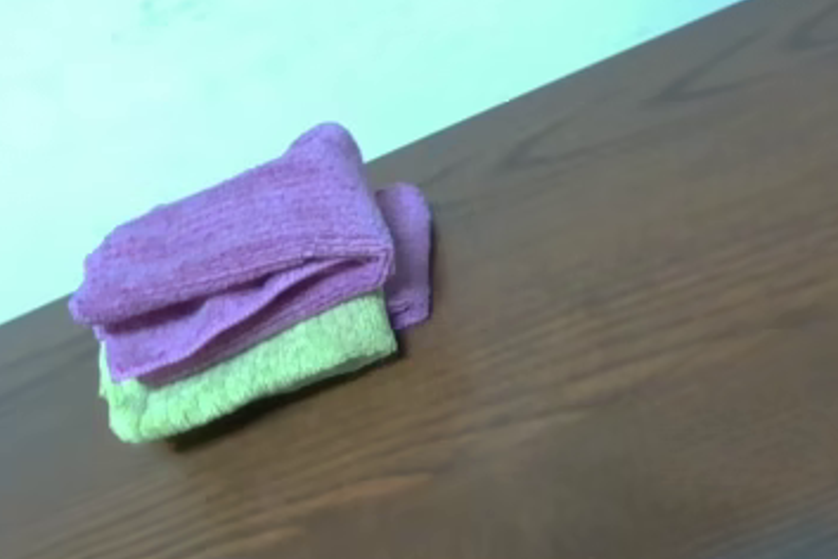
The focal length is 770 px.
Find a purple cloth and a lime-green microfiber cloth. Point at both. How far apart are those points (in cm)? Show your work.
Purple cloth: at (249, 256), depth ≈ 35.5 cm
Lime-green microfiber cloth: at (332, 342), depth ≈ 37.7 cm
Gap in the image plane ≈ 5.1 cm
Depth gap = 37.7 - 35.5 = 2.2 cm
Straight-line distance = √(gap in the image plane² + depth gap²) = √(5.1² + 2.2²) = 5.6 cm
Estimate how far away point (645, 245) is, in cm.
39.9
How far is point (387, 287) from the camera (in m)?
0.403
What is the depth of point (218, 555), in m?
0.341
